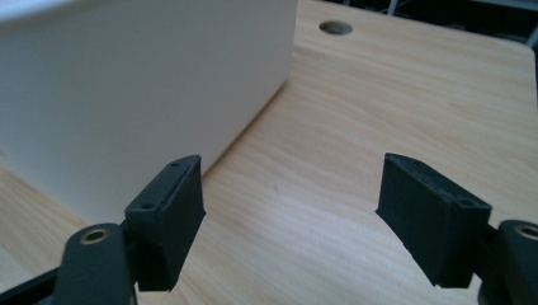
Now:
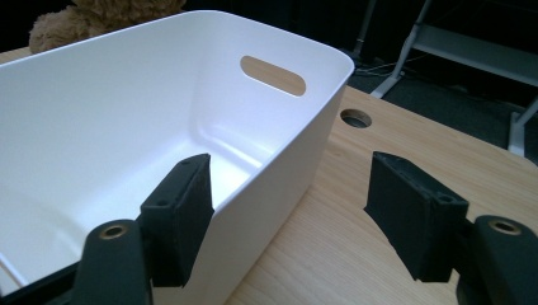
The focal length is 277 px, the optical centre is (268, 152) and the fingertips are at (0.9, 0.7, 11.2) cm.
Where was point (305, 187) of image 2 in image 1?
[278, 84]
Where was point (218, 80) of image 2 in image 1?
out of view
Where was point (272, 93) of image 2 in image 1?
out of view
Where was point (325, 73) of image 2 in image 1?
out of view
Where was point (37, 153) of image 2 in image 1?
out of view
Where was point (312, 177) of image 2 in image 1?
[287, 76]
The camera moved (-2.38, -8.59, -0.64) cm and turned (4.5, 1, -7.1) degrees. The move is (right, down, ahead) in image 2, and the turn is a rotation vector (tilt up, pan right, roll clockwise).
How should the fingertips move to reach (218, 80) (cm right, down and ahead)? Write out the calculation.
Match in image 1: out of view, so can't triangulate
Estimated depth ≈ 33.2 cm
Right of the camera = (x - centre x) × depth / focal length = (218 - 268) × 33.2 / 277 = -6.0 cm
Down from the camera = (y - centre y) × depth / focal length = (80 - 152) × 33.2 / 277 = -8.6 cm
From the fingertips = (right, down, depth) - fingertips = (-6.0, -8.6, 33.2) - (0.9, 0.7, 11.2) = (-6.9, -9.3, 22.0) cm
Would closing now pinch that exact spot? no
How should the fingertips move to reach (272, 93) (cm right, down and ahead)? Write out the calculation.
Match in image 1: out of view, so can't triangulate
Estimated depth ≈ 30.9 cm
Right of the camera = (x - centre x) × depth / focal length = (272 - 268) × 30.9 / 277 = 0.4 cm
Down from the camera = (y - centre y) × depth / focal length = (93 - 152) × 30.9 / 277 = -6.6 cm
From the fingertips = (right, down, depth) - fingertips = (0.4, -6.6, 30.9) - (0.9, 0.7, 11.2) = (-0.5, -7.3, 19.7) cm
Would closing now pinch that exact spot? no
